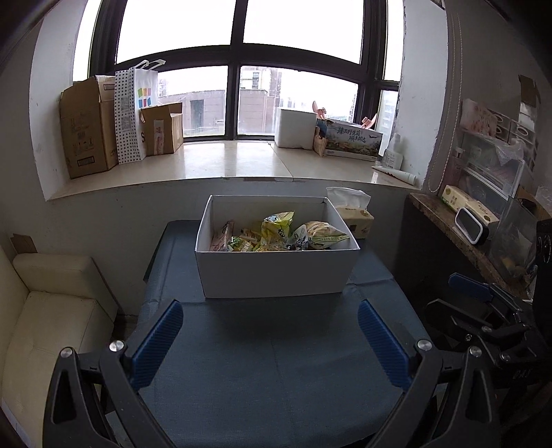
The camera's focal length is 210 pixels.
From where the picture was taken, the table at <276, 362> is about 11.9 in away.
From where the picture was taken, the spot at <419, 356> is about 2.3 in away.
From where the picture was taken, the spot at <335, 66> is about 31.4 in away.
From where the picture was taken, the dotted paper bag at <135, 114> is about 22.4 in away.
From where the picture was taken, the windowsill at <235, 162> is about 26.3 in away.
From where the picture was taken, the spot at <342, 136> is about 32.1 in away.
